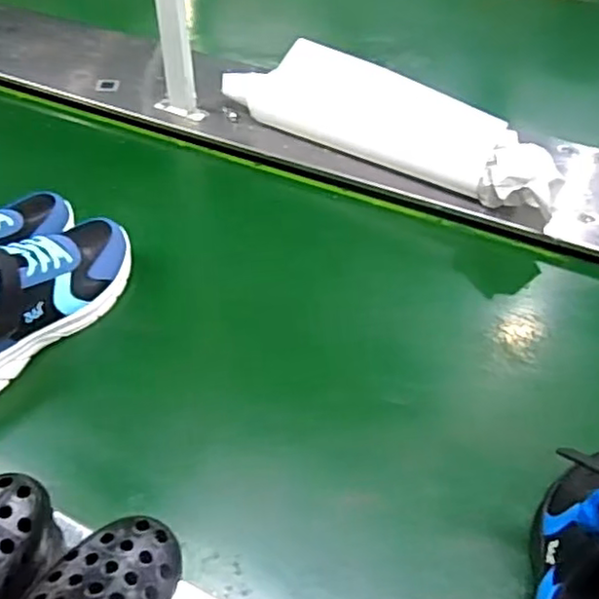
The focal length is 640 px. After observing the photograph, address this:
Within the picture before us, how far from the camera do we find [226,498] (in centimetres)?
60.2

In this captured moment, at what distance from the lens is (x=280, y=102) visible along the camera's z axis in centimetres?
98.5

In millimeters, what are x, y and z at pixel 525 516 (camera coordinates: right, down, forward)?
(201, 191, 577)

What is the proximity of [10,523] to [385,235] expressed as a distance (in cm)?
59.4

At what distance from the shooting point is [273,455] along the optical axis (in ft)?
2.115

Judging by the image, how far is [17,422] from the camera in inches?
27.29

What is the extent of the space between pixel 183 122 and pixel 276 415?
0.565 metres

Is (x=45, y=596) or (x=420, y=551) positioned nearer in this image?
(x=45, y=596)

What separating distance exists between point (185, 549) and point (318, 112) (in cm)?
66.4

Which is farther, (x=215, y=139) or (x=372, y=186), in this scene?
(x=215, y=139)

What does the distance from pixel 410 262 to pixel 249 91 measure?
386mm

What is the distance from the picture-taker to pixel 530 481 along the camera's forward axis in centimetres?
59.9

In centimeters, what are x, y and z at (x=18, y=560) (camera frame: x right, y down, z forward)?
(-17.8, 16.5, 41.7)

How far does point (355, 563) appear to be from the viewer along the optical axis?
57.8cm

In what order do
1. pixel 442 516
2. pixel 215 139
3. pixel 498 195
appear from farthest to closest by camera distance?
pixel 215 139 → pixel 498 195 → pixel 442 516

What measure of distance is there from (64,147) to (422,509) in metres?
0.758

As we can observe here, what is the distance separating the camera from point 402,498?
61.8 cm

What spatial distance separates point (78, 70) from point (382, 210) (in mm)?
639

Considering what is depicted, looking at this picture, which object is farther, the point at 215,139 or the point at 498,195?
the point at 215,139

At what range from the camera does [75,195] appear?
0.955 metres

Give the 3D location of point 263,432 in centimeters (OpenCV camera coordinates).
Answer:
(-3.6, 13.4, 66.1)

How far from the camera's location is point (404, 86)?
0.988 metres

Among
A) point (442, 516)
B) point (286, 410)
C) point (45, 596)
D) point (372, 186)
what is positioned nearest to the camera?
point (45, 596)
